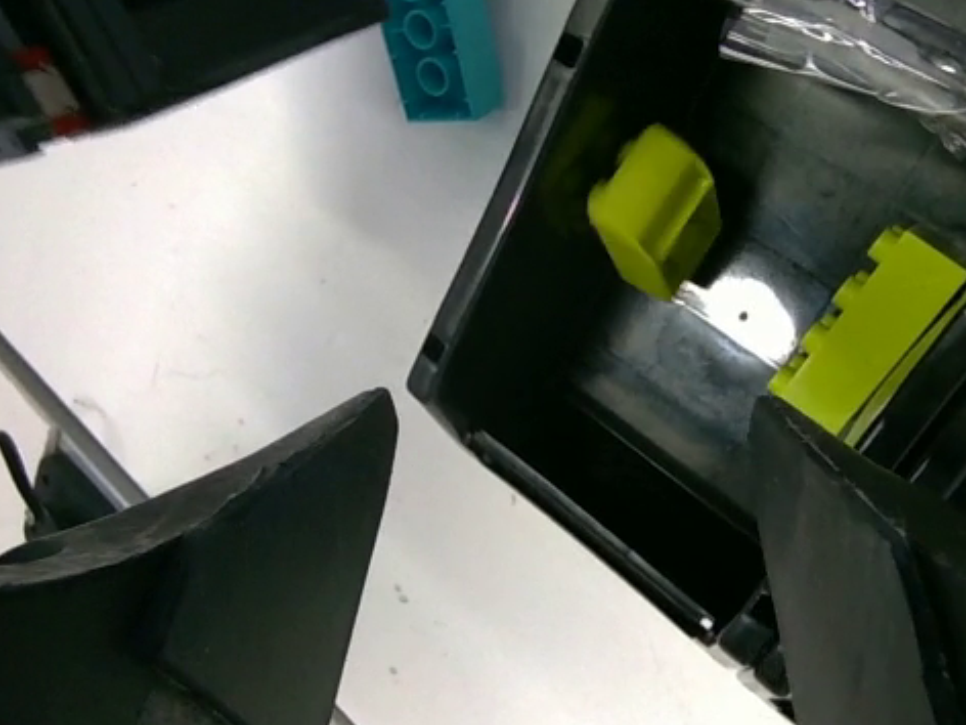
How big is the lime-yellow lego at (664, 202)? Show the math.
True size ≈ 4.0 cm
Opposite edges: (616, 266), (698, 158)
Size in the image = √((698 − 616)² + (266 − 158)²) = 136 px
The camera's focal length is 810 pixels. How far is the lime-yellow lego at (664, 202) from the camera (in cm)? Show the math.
Distance = focal length × true size ÷ size in the image = 810 × 4.0 ÷ 136 = 23.8 cm
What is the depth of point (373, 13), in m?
0.211
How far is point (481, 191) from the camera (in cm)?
30.5
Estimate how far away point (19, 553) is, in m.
0.078
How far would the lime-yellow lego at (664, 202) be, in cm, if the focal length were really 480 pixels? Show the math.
Distance = focal length × true size ÷ size in the image = 480 × 4.0 ÷ 136 = 14.1 cm
